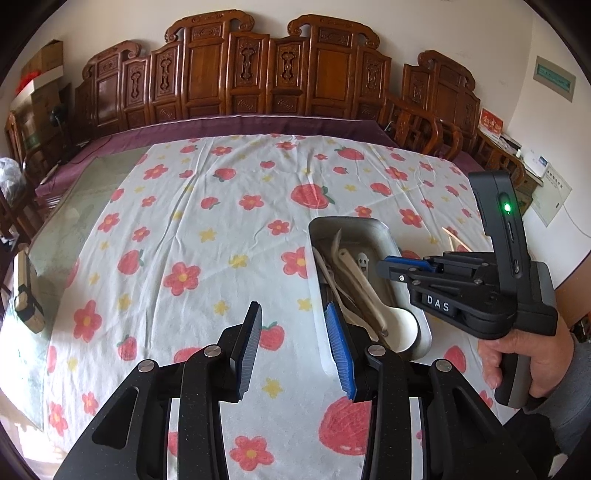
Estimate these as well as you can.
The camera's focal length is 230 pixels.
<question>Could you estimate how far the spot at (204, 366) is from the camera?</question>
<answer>Roughly 6.9 centimetres.</answer>
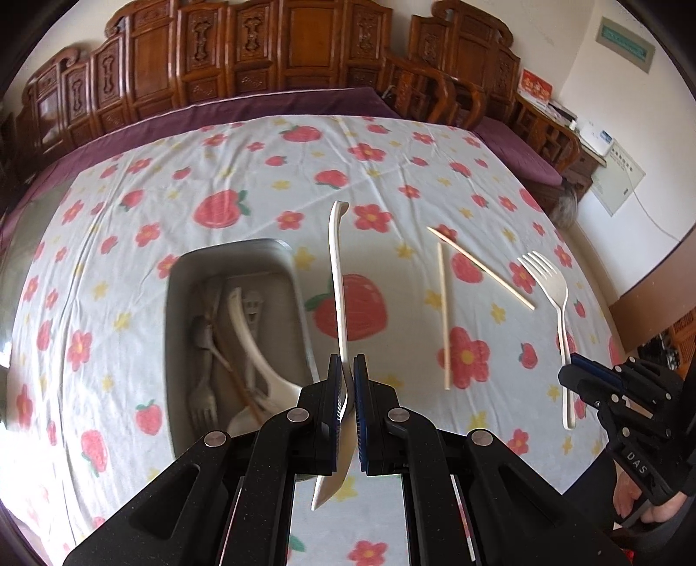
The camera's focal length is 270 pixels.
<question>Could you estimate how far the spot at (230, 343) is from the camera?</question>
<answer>Roughly 23.8 centimetres.</answer>
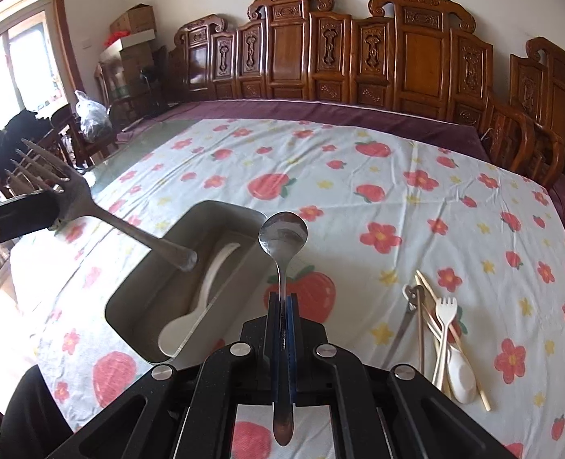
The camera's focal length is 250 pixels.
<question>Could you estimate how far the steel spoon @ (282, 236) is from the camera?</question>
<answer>Roughly 14.7 centimetres.</answer>
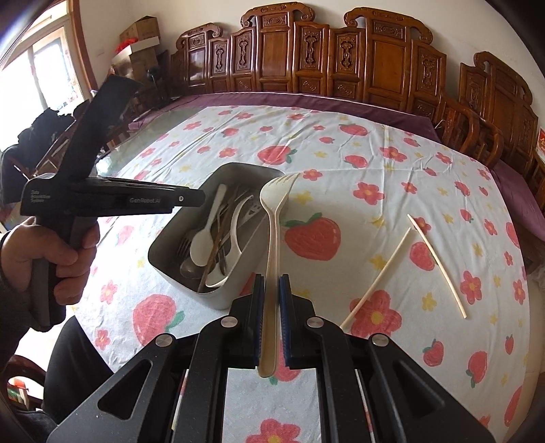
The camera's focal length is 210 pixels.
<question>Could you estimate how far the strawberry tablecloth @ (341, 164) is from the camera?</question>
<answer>Roughly 39.0 centimetres.</answer>
